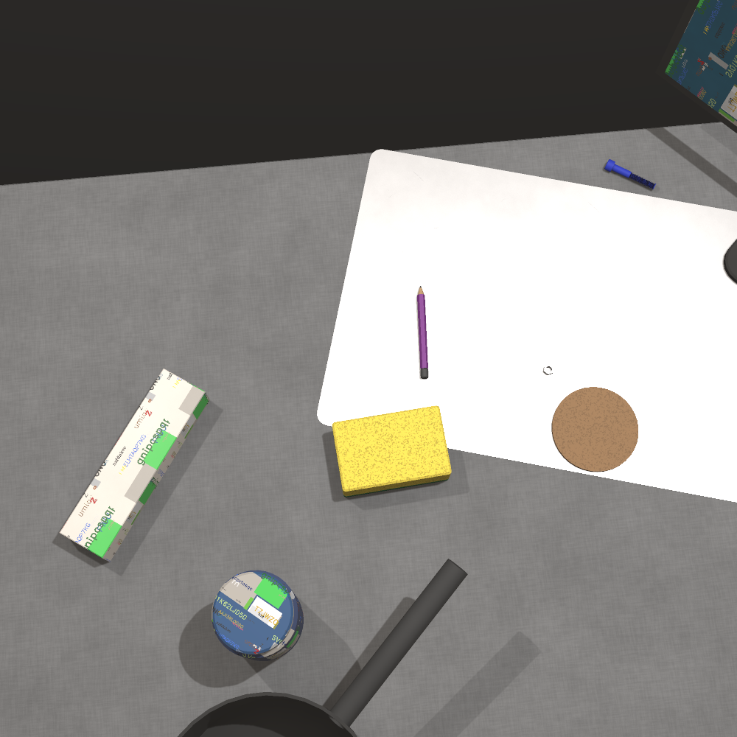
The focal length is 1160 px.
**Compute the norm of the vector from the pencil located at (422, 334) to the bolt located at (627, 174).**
~0.289 m

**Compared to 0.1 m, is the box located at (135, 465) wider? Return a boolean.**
false

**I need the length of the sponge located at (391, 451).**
~0.108 m

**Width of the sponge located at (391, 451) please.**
~0.075 m

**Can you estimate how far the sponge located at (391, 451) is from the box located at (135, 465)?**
~0.253 m

